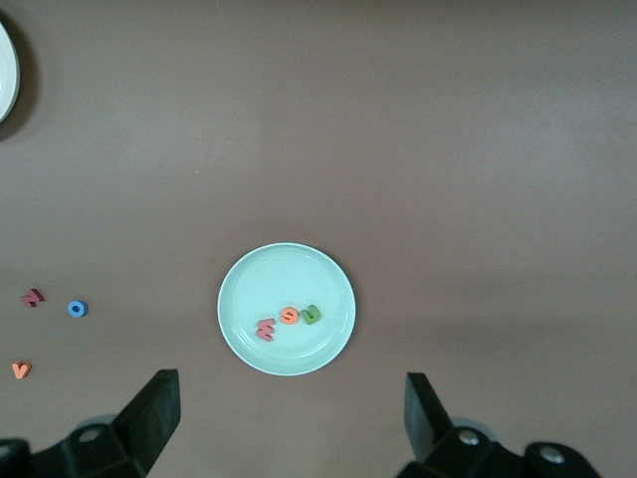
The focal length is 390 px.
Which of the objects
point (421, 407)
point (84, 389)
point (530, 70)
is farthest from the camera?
point (84, 389)

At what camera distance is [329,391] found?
595 millimetres

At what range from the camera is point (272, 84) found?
53.5cm

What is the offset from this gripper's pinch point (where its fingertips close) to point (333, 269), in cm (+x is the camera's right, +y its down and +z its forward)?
(2.9, -1.9, 38.5)

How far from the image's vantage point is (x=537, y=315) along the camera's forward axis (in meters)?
0.571

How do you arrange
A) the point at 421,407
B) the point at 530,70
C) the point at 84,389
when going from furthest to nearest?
the point at 84,389
the point at 530,70
the point at 421,407

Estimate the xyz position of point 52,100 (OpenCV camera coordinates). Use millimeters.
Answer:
(-384, -201, 545)

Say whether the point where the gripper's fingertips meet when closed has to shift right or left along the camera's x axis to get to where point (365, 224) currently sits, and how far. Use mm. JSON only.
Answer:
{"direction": "right", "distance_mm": 76}

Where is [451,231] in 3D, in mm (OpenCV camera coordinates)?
(189, -13, 557)

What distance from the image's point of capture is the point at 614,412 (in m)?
0.587

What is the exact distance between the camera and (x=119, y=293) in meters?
0.582

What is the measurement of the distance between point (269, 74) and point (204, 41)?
10.0 centimetres

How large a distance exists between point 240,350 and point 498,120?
0.495m

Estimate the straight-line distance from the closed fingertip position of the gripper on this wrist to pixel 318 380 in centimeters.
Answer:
45.7

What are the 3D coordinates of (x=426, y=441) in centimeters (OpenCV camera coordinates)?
(3.3, 6.2, 11.8)

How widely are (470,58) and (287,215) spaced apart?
1.096ft

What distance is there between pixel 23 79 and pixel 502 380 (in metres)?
0.830

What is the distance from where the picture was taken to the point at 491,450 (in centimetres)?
9.9

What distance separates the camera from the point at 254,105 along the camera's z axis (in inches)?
21.23

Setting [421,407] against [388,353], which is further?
[388,353]

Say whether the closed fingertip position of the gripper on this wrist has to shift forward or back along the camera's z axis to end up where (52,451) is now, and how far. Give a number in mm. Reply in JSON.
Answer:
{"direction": "back", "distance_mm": 59}

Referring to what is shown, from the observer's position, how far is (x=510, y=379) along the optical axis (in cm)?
58.5

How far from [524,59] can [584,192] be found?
20.7 centimetres

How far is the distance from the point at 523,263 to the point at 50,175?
705 millimetres

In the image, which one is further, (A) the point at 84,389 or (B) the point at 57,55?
(A) the point at 84,389

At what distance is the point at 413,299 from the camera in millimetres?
572

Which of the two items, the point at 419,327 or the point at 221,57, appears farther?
the point at 419,327
